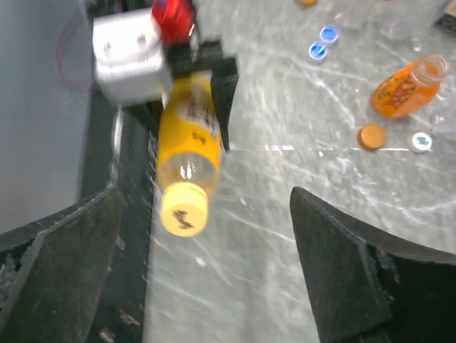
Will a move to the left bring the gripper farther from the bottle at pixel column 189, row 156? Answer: no
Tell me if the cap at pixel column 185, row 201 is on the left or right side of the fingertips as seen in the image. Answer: left
